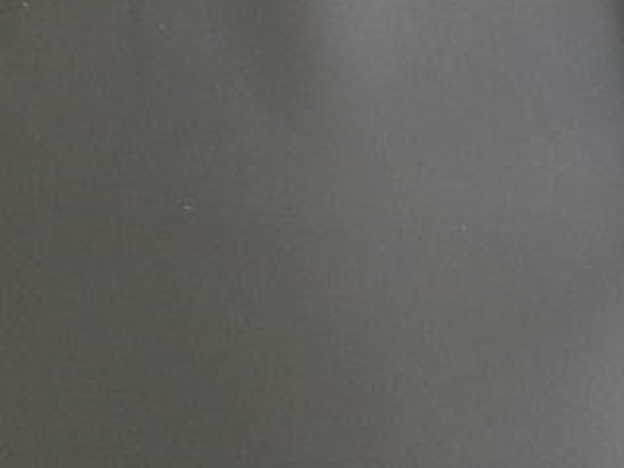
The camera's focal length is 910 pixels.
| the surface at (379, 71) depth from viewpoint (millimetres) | 431 |
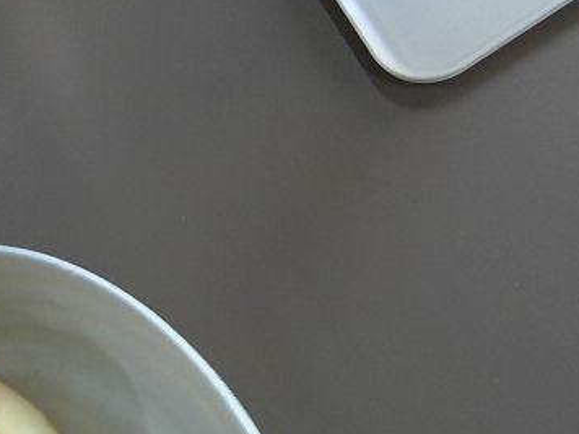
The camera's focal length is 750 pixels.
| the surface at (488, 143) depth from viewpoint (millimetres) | 389 |
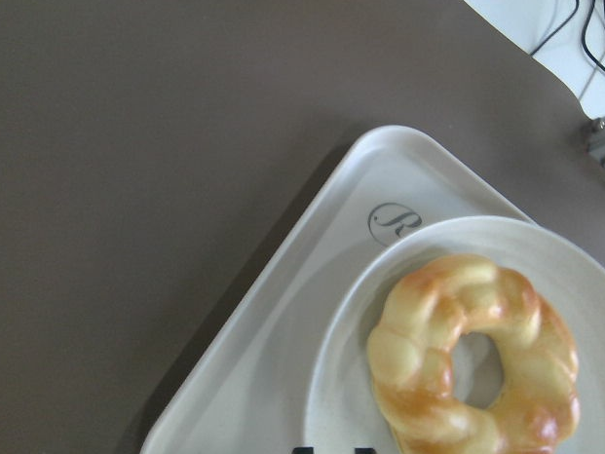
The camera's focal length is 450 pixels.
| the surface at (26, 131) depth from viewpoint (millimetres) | 191 |
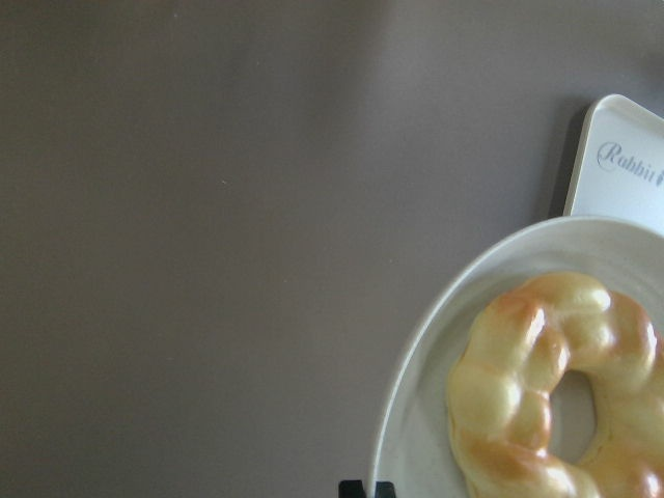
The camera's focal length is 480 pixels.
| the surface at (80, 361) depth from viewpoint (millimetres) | 225 |
